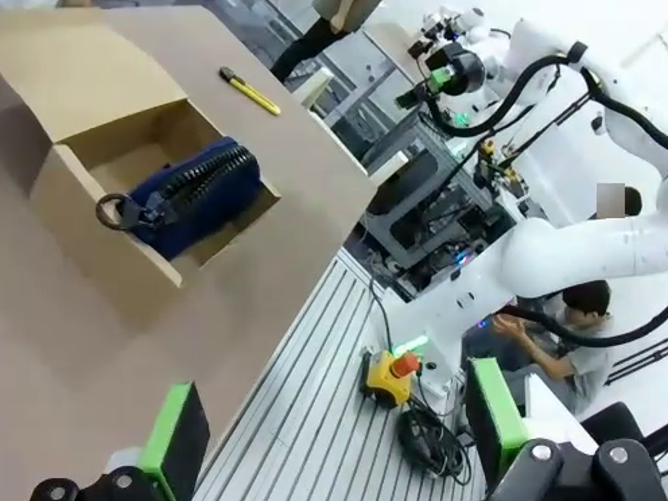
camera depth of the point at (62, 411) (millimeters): 346
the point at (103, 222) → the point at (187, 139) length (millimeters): 261
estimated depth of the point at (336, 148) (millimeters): 1059
